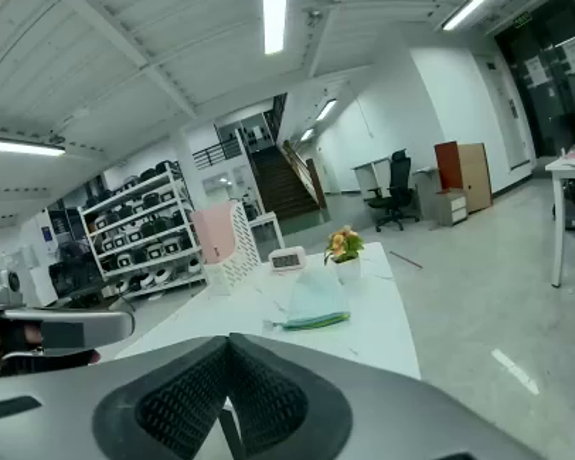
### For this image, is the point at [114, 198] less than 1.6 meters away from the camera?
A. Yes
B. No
B

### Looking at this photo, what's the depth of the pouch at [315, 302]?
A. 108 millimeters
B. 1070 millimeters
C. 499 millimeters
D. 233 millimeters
C

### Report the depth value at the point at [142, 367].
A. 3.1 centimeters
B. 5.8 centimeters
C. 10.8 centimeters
B

